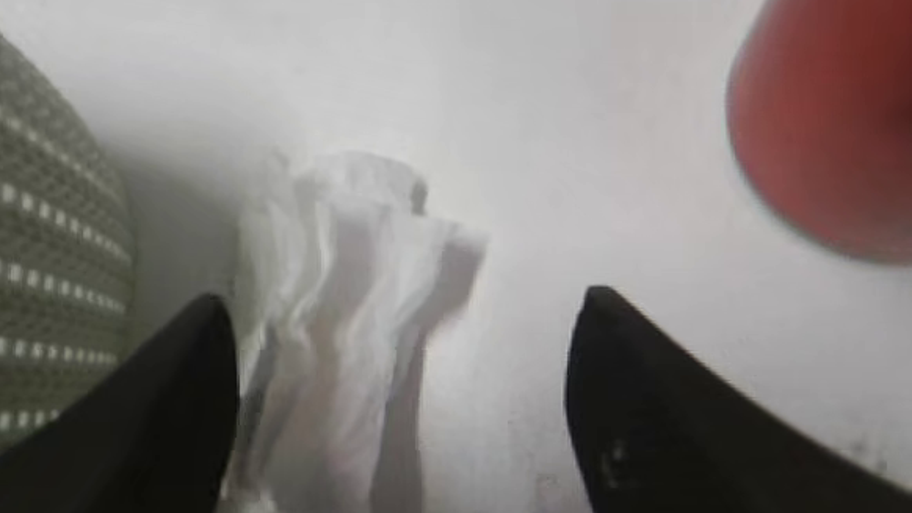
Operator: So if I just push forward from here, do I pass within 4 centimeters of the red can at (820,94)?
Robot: no
